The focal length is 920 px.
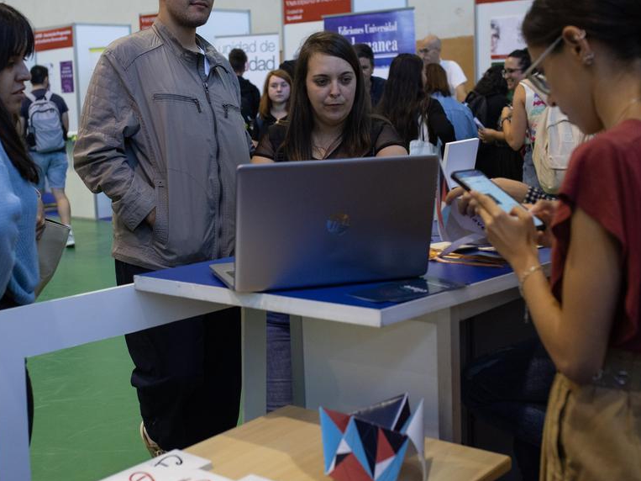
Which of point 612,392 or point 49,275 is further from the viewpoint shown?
point 49,275

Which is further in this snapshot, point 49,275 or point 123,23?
point 123,23

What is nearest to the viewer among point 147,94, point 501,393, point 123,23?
point 501,393

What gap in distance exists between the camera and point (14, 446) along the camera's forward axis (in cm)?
158

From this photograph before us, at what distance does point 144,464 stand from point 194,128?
1115mm

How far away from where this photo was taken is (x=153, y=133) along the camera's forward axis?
2435 millimetres

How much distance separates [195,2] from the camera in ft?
8.01

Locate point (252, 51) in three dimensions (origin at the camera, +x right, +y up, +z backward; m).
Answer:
(-0.67, 1.85, -8.93)

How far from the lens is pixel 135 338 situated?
2.47 meters

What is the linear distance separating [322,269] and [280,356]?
68cm

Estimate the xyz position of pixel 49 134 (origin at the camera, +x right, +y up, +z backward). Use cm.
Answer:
(-222, 86, -741)

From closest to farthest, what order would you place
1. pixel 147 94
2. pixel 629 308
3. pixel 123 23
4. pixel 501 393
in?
1. pixel 629 308
2. pixel 501 393
3. pixel 147 94
4. pixel 123 23

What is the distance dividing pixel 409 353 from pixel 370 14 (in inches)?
246

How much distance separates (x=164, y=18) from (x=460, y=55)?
7298 millimetres

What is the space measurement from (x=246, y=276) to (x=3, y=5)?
2.46 feet

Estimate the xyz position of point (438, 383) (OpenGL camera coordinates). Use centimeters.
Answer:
(22, -26, -169)

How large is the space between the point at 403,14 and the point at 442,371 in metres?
6.14

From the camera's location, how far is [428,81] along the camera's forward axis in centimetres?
549

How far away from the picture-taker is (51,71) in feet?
32.4

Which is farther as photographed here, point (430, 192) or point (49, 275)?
point (49, 275)

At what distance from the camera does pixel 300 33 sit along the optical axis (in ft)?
27.5

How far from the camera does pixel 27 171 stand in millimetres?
1796

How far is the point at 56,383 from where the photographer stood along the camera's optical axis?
408cm
